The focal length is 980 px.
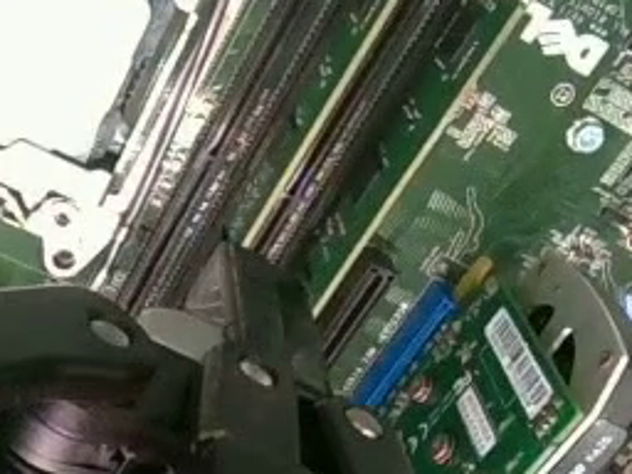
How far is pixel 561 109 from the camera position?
233 millimetres

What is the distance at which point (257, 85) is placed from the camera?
8.66 inches

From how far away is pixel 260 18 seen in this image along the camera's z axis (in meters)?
0.213

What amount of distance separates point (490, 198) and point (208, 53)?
2.96 inches

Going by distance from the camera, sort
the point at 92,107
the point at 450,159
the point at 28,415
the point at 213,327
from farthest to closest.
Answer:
the point at 450,159
the point at 92,107
the point at 213,327
the point at 28,415

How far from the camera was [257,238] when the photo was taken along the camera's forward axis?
0.235 m

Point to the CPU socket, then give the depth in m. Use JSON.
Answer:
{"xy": [13, 8], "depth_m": 0.200}

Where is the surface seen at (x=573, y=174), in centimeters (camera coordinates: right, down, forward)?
(5.9, -1.4, 23.9)

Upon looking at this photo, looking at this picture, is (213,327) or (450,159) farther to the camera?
(450,159)

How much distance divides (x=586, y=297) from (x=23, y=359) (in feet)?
0.440

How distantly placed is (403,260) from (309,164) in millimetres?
37

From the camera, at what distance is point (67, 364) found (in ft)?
0.336

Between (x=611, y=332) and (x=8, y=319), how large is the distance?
124 millimetres

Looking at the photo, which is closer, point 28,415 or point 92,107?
point 28,415

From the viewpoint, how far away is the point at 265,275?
0.157 m

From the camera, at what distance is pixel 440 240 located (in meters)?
0.244

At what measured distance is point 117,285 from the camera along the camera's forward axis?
0.779 ft

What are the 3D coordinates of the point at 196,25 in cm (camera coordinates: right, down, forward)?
(-2.6, -4.4, 21.0)
